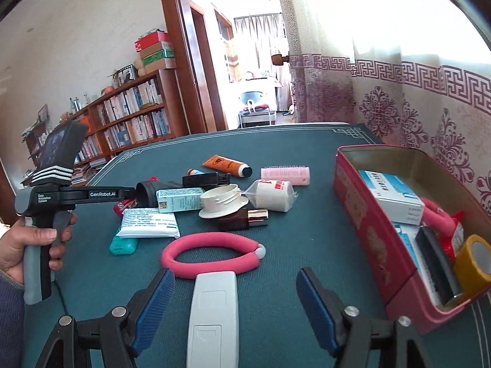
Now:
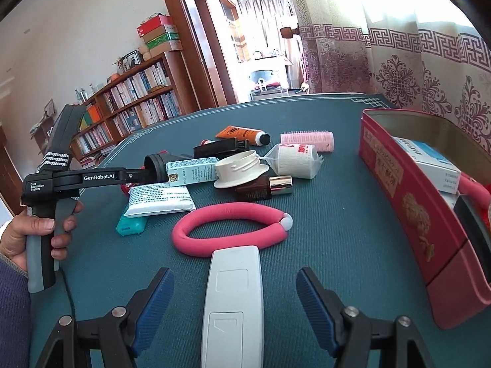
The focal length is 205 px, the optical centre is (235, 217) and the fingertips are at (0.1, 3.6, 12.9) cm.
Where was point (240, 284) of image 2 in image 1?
[219, 302]
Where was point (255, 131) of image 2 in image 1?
[238, 163]
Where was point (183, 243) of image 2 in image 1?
[171, 266]
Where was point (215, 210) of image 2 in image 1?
[199, 237]
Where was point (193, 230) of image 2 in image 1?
[179, 255]
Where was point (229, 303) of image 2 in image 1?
[209, 317]
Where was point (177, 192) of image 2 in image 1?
[165, 219]
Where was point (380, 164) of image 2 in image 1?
[349, 198]
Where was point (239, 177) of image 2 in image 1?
[221, 209]
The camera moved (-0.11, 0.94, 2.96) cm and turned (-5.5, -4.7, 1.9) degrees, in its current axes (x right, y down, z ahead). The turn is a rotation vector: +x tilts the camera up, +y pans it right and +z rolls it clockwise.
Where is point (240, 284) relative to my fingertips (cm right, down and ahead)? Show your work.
Match in image 1: (219, 302)
Lens distortion: small
Corrected for the turn = (219, 302) rotated by (5.5, 4.7, -1.9) degrees = (239, 280)
Parallax in y = 280 - 284 = -4 px, too small to triangulate
Depth by eye: about 13.2 cm
Right of the camera: about 0.3 cm
Down from the camera: about 4.5 cm
Offset = (right, down, depth) - fingertips = (0.3, 4.5, 13.2) - (0.1, 3.6, 12.9) = (0.2, 0.9, 0.3) cm
Would the fingertips close on that exact spot? yes
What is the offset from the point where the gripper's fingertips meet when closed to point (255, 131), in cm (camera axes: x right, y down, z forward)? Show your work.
Match in image 1: (238, 163)
Lens distortion: too large to triangulate
Depth by eye: about 28.2 cm
Right of the camera: about 2.9 cm
Down from the camera: about -12.7 cm
Offset = (right, down, depth) - fingertips = (2.9, -12.7, 28.2) - (0.1, 3.6, 12.9) = (2.8, -16.3, 15.3) cm
Would the fingertips close on that exact spot? no
